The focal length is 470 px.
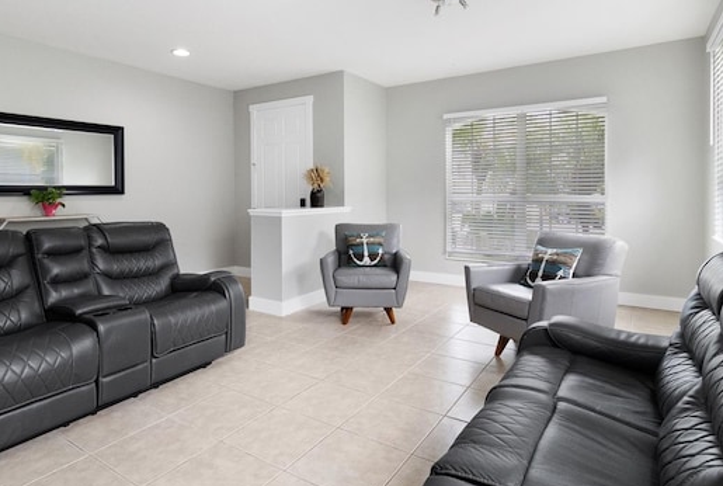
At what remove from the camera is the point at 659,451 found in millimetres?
1421

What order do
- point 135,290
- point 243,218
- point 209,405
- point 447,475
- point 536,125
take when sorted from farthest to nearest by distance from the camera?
point 243,218 > point 536,125 > point 135,290 > point 209,405 > point 447,475

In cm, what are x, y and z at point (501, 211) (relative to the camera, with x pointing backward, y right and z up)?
(-575, 168, 38)

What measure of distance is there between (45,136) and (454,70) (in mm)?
4494

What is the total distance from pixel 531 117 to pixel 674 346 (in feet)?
13.0

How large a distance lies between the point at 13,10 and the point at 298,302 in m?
3.50

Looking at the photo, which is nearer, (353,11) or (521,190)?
(353,11)

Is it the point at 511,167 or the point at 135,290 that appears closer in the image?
the point at 135,290

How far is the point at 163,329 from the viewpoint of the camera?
2.86 meters

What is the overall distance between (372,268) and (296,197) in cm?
196

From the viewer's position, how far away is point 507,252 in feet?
18.9

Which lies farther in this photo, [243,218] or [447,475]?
[243,218]

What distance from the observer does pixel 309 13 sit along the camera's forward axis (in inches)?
147

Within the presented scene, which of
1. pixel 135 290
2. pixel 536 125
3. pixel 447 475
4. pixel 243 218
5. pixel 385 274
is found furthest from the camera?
pixel 243 218

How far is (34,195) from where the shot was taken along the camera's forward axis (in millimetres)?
4289

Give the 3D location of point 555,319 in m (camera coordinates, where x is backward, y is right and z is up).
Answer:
(-2.39, 0.96, -0.38)

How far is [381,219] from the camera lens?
6.38 meters

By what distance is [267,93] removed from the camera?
242 inches

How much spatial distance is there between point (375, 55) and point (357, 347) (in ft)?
9.98

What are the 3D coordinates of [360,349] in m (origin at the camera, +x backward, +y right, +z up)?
(-3.70, -0.02, -0.83)

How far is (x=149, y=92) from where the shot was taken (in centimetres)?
539

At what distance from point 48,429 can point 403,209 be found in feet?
15.8

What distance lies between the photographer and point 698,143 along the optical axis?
15.2ft
